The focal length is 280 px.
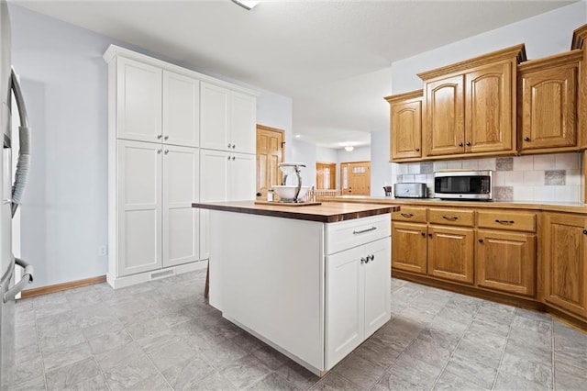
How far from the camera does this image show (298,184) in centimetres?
208

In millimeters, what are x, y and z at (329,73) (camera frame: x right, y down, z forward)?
(547, -1833, 4258)

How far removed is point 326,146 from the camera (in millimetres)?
11297

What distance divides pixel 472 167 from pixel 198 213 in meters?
3.27

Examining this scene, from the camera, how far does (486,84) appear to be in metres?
2.72

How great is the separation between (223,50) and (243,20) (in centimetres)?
71

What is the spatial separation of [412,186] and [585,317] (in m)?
1.79

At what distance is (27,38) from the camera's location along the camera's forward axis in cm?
265

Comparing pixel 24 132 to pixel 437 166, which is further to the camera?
pixel 437 166

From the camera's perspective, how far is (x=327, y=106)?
596cm

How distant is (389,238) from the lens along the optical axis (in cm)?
196

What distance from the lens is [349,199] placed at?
3621 millimetres

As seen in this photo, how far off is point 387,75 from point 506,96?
2.01 meters

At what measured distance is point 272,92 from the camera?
508 centimetres

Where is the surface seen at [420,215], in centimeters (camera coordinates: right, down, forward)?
(132, 21, 294)

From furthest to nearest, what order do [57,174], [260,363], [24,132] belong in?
[57,174] → [260,363] → [24,132]

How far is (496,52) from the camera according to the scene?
2617 millimetres

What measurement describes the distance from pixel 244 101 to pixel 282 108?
132cm

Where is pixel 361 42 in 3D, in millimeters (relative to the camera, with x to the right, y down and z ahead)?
(793, -1772, 3275)

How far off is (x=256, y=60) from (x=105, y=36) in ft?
5.60

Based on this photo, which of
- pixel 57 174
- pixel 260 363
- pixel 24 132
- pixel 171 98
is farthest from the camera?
pixel 171 98

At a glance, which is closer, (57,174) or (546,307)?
(546,307)

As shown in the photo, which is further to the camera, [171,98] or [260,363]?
[171,98]
